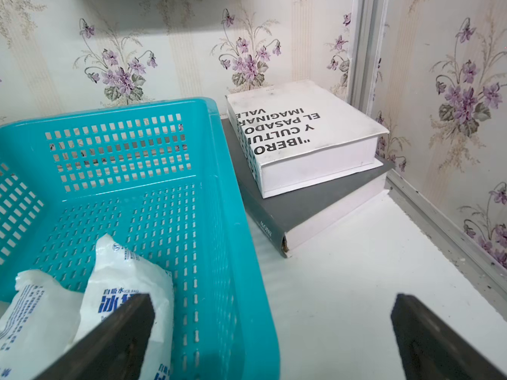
<question>If the photo were mistakenly rotated 180 degrees and then flipped left-to-right, which side of centre would the bag at (x=125, y=276) be on, right or left?</question>
<answer>left</answer>
<question>Starting at the middle of the photo, does the path to the blue basket at (x=13, y=207) head towards or away from the right border?</question>
<answer>away from</answer>
<question>With x increasing rightward, is the step dx from the image centre to the blue basket at (x=13, y=207) positive?</question>
<answer>no</answer>
